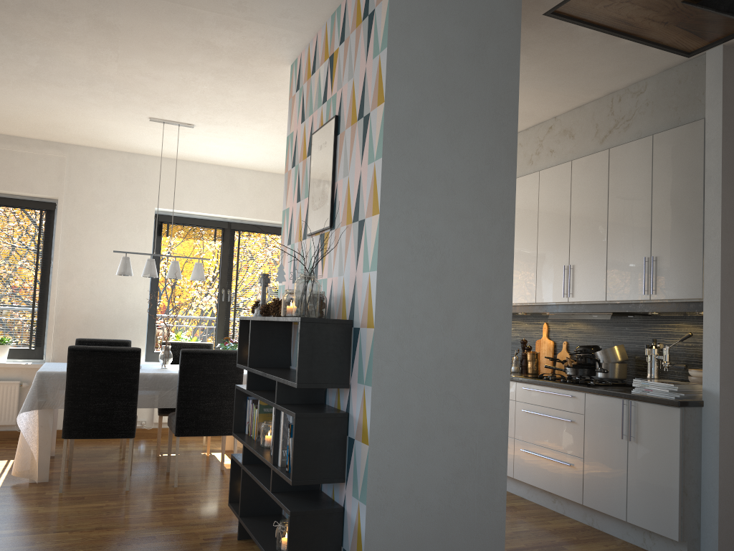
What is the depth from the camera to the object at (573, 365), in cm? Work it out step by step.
Opposite edges: (546, 358), (596, 360)
Physical span across the view ≈ 36.3 cm
Apparent span = √((596 − 546)² + (360 − 358)²) = 50 px
Focal length ≈ 640 px
Distance from the camera = focal length × physical span / apparent span = 640 × 36.3 / 50 = 464.6 cm
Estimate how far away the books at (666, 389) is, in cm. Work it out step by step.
Opposite edges: (635, 387), (701, 394)
Physical span across the view ≈ 38.0 cm
Apparent span = √((701 − 635)² + (394 − 387)²) = 66 px
Distance from the camera = focal length × physical span / apparent span = 640 × 38.0 / 66 = 368.5 cm
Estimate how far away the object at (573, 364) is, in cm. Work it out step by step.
Opposite edges: (546, 365), (595, 367)
Physical span across the view ≈ 36.2 cm
Apparent span = √((595 − 546)² + (367 − 365)²) = 49 px
Distance from the camera = focal length × physical span / apparent span = 640 × 36.2 / 49 = 472.8 cm
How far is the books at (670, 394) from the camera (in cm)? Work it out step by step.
Opposite edges: (631, 392), (701, 396)
Physical span across the view ≈ 39.8 cm
Apparent span = √((701 − 631)² + (396 − 392)²) = 70 px
Distance from the camera = focal length × physical span / apparent span = 640 × 39.8 / 70 = 363.9 cm
